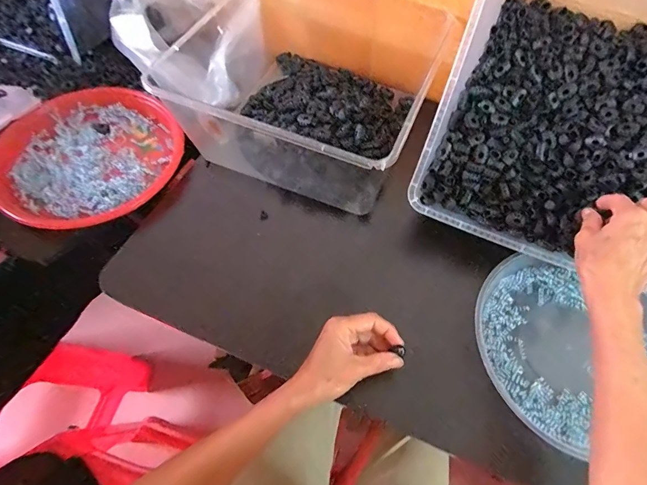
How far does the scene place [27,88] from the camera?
2.104 feet

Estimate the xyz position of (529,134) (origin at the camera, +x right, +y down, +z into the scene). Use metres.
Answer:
(0.247, -0.129, 0.424)

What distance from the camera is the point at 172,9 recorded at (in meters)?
0.671

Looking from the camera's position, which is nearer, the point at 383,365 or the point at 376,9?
the point at 383,365

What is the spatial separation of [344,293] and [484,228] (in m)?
0.224

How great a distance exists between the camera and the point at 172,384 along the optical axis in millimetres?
1158

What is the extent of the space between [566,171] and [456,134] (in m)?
0.136

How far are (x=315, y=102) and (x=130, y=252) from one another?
0.319 metres

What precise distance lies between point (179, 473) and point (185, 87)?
1.565ft

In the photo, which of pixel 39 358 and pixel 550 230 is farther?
pixel 39 358

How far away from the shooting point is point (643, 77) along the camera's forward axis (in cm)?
39.1

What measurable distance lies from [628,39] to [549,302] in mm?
326

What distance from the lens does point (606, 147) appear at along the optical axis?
0.394m

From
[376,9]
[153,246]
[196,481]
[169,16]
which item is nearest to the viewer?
[196,481]

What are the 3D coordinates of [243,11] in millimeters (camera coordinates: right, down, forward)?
(-112, -334, 562)

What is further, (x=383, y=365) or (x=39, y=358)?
(x=39, y=358)

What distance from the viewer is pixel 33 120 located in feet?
1.925

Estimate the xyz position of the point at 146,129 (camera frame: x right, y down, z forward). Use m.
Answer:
(-0.260, -0.169, 0.596)

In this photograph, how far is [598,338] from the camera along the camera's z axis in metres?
0.299

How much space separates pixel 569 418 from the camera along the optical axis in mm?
374

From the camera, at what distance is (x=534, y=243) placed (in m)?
0.421

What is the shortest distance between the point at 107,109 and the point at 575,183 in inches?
26.31

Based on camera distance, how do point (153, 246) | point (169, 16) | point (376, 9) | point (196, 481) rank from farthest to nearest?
point (169, 16)
point (376, 9)
point (153, 246)
point (196, 481)
